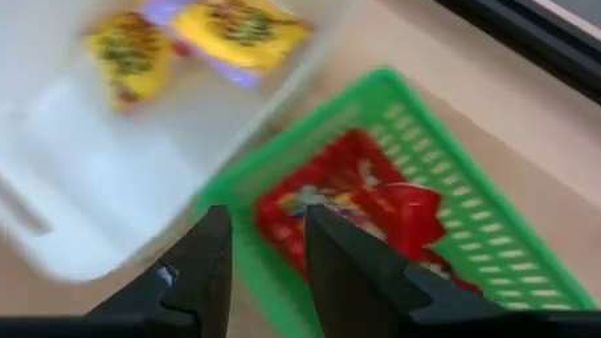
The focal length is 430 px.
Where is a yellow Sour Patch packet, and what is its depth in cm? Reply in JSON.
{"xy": [129, 45], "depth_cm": 25.3}
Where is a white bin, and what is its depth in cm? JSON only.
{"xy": [82, 175], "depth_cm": 25.6}
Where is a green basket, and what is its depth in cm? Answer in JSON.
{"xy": [491, 245], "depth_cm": 20.6}
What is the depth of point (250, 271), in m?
0.197
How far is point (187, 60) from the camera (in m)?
0.250
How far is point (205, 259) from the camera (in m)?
0.073
